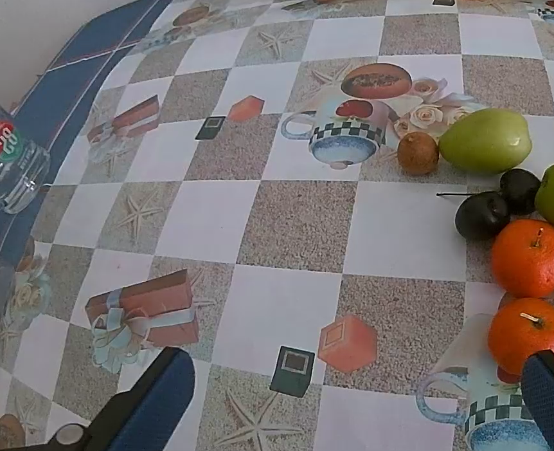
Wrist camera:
| camera-nearest of the point at (510, 319) and the bench at (231, 224) | The point at (510, 319) |
| range to the point at (372, 444) | 0.163 m |
| the small brown fruit at (416, 152) distance from the point at (372, 444) | 0.158 m |
| the point at (43, 400) distance from the bench at (231, 224) | 0.203 m |
